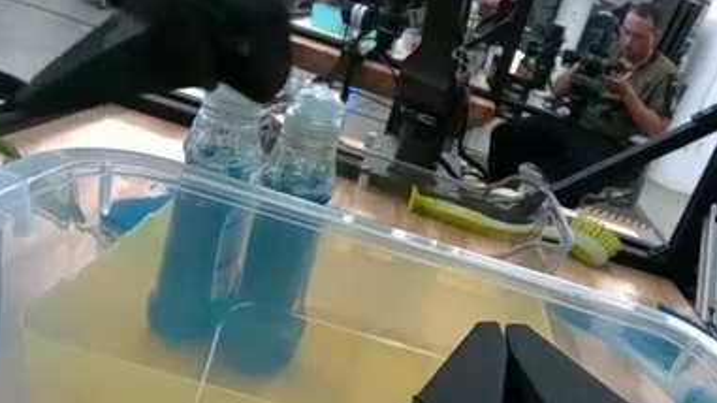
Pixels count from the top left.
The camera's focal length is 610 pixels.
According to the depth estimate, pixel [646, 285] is 787 mm from the camera.
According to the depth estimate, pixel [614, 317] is 214 mm from the camera.
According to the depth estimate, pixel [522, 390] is 80 mm from the camera.
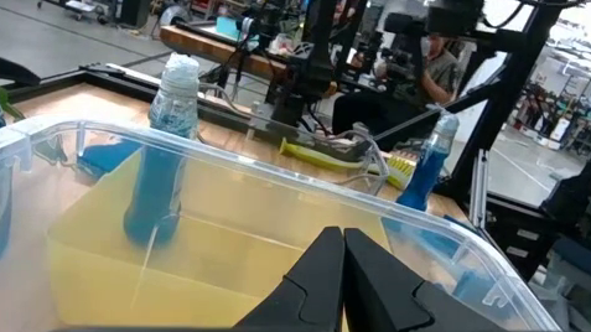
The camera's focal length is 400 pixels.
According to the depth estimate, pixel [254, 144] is 765 mm from the camera.
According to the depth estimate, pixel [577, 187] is 871 mm from the camera.
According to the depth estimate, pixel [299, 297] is 66 mm from the camera.
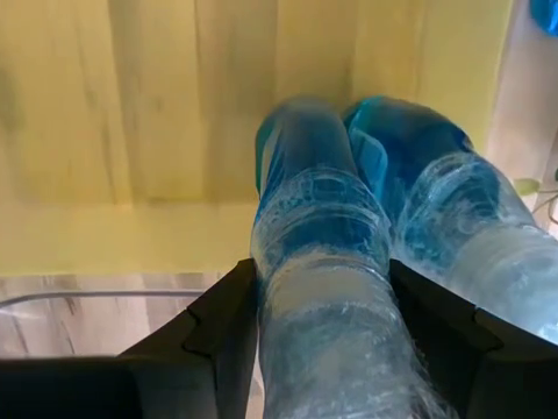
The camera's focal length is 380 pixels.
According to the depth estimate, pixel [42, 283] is 256 mm from the camera.
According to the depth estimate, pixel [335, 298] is 75 mm from the camera.
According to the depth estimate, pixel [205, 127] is 222 mm from the camera.
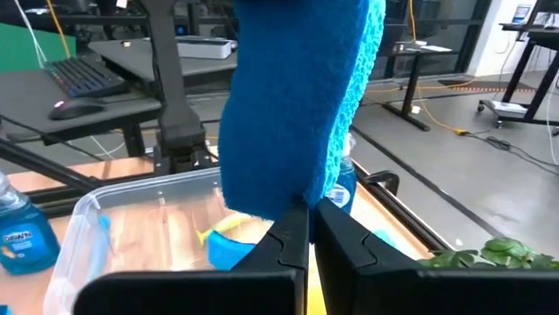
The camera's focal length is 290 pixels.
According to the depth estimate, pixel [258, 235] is 505 mm from the camera.
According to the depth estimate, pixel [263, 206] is 116 mm from the camera.
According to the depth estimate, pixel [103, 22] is 3052 mm from the camera.
